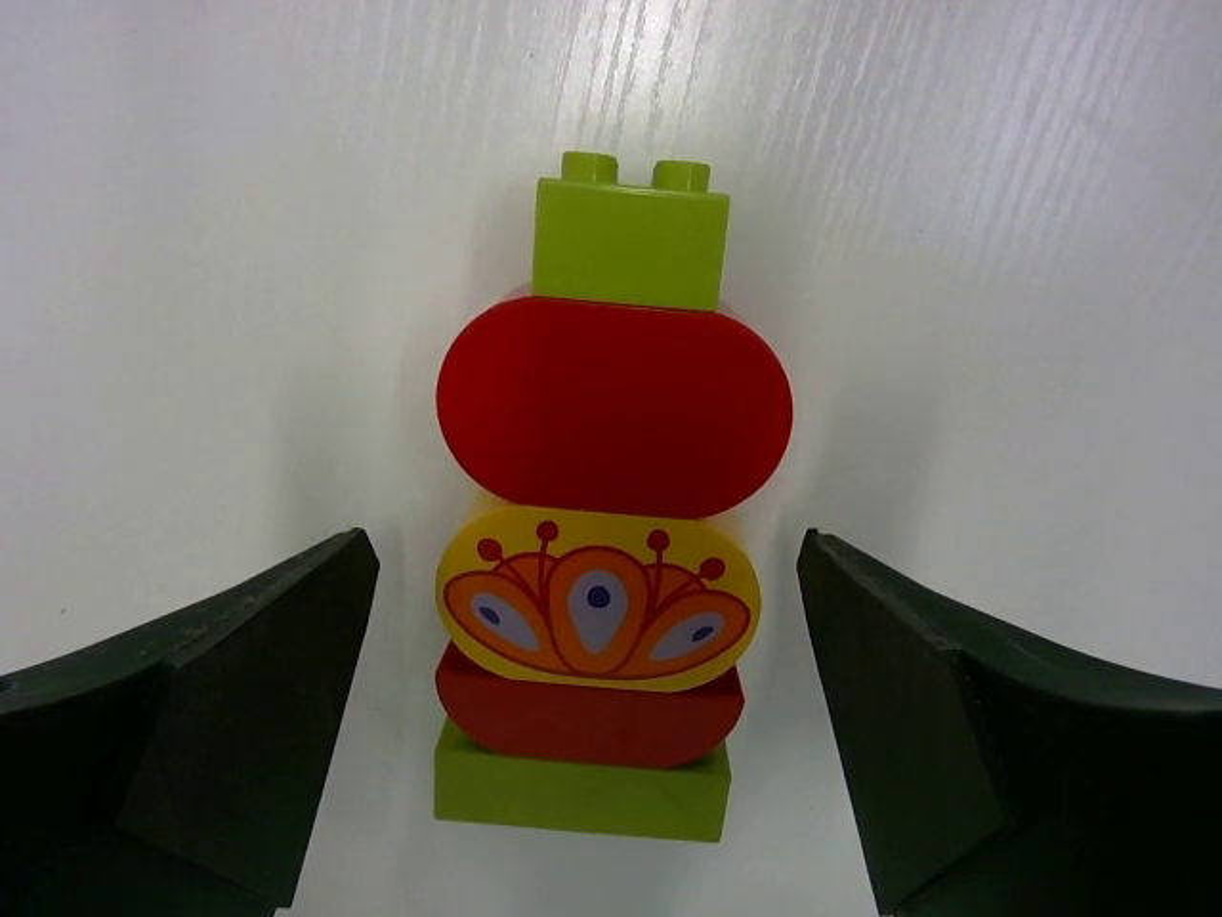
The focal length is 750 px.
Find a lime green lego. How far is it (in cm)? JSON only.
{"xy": [613, 243], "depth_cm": 12.1}
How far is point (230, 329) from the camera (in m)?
0.158
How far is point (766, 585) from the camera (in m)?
0.173
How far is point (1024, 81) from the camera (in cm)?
13.8
